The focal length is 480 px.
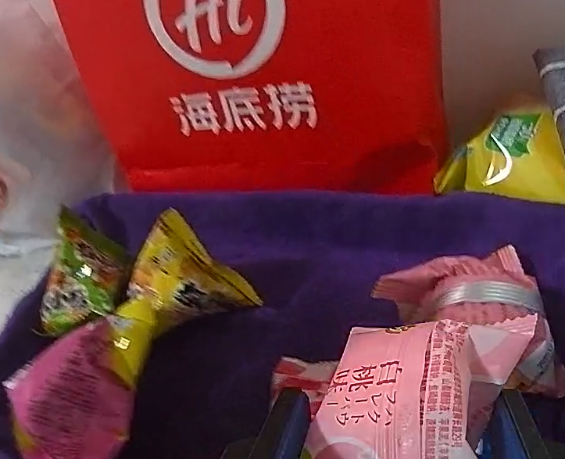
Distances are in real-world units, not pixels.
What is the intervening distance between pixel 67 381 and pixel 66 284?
0.089 metres

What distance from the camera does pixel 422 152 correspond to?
0.267m

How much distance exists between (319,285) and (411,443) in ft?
0.607

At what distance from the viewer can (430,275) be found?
186 millimetres

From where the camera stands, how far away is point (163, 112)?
0.299 meters

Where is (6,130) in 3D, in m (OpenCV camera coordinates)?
(-0.208, -0.075, 0.311)

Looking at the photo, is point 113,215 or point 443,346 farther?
point 113,215

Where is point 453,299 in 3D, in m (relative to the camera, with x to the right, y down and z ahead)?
(0.065, 0.027, 0.173)

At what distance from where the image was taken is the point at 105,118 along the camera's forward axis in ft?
1.041

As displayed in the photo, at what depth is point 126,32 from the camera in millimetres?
264

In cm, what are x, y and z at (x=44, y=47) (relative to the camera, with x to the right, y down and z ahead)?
(-19.3, -14.3, 32.8)

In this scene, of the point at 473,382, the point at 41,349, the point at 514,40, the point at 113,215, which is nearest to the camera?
the point at 473,382

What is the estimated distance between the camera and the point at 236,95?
0.274 meters

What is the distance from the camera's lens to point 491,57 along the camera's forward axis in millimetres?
315

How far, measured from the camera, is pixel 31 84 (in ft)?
1.036

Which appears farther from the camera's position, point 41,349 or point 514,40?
point 514,40

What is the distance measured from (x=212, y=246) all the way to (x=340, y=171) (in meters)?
0.098

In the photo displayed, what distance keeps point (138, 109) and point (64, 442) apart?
0.676ft

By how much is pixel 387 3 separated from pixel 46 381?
9.46 inches

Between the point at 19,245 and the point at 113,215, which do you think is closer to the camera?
the point at 113,215

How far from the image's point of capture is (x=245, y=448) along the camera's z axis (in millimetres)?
91

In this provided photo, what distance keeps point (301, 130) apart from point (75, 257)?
6.03 inches

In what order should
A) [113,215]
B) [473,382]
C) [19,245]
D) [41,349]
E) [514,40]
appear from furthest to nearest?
1. [19,245]
2. [113,215]
3. [514,40]
4. [41,349]
5. [473,382]
